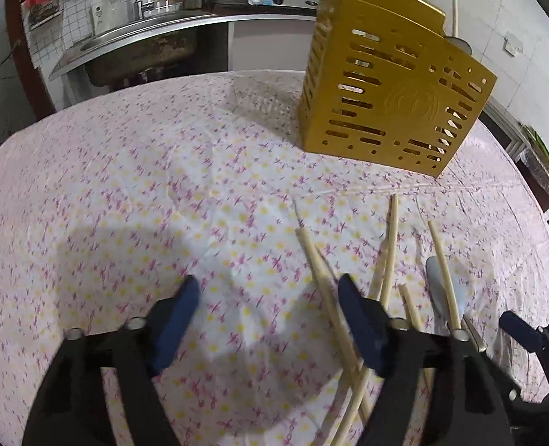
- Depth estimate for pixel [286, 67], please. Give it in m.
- approximately 0.961 meters
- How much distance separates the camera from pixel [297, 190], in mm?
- approximately 161 millimeters
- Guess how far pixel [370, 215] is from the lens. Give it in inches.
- approximately 6.2 inches
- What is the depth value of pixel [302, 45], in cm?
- approximately 88.4 centimeters
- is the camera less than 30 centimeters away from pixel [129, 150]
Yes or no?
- yes
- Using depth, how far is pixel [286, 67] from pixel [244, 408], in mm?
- approximately 1228 millimeters
